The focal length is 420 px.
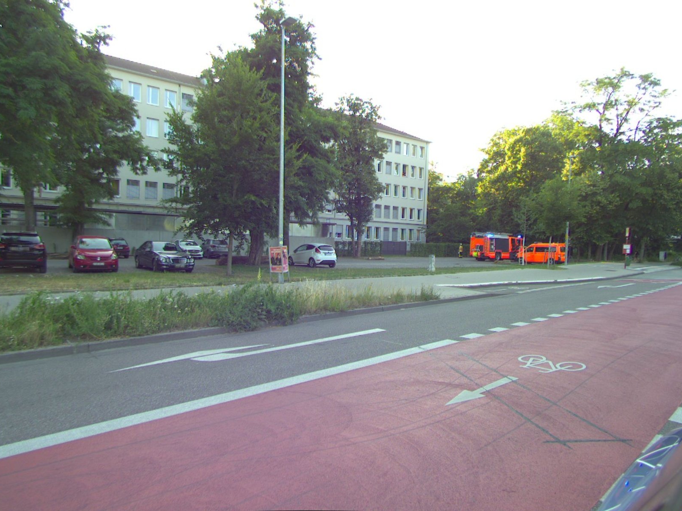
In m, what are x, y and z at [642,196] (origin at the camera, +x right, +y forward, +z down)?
(31.54, 46.82, -5.98)

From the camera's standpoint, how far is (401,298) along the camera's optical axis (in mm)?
11736

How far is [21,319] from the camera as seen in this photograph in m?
6.24

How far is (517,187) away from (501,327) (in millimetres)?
57420

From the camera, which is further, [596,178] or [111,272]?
[596,178]

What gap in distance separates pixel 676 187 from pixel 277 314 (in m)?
53.4

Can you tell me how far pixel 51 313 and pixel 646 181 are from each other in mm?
62233

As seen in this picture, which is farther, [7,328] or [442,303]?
[442,303]

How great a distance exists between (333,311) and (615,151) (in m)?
49.4

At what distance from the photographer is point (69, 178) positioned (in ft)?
89.0

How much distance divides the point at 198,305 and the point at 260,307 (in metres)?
1.21

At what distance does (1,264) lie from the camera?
15.2 metres

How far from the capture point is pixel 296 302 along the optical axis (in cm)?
941

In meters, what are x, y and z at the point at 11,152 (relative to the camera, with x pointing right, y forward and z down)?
(-9.51, 11.53, -2.86)

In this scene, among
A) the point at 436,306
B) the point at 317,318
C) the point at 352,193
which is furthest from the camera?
the point at 352,193

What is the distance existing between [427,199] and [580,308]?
5901cm

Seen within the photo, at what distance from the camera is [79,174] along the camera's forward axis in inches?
1085

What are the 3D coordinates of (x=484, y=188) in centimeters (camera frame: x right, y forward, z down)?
(2517, 7659, -1148)

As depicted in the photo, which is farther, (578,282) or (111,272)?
(578,282)

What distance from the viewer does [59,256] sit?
26.0m

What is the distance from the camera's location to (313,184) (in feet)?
73.9

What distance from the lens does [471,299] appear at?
13.3 m

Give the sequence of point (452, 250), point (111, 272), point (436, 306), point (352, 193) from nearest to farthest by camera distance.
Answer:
point (436, 306) < point (111, 272) < point (352, 193) < point (452, 250)
